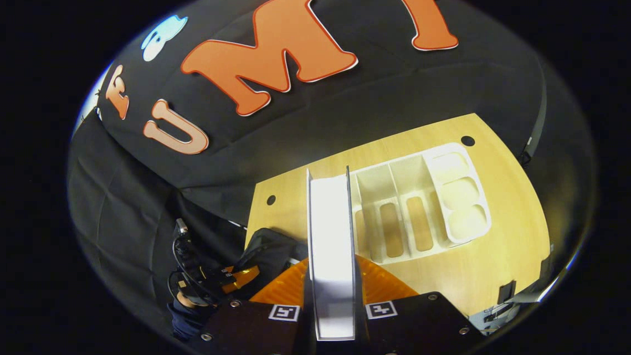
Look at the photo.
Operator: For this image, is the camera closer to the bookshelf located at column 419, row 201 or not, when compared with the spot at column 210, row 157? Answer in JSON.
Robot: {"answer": true}
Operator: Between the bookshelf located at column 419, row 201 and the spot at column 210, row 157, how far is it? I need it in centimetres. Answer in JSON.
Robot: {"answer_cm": 81}
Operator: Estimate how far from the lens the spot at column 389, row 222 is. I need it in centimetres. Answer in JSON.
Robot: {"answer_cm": 48}
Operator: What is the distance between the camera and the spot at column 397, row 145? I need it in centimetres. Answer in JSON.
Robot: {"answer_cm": 59}
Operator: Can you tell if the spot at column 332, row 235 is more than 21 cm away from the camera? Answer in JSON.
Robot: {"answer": false}
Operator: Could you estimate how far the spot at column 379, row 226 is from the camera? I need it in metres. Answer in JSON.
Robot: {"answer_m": 0.49}
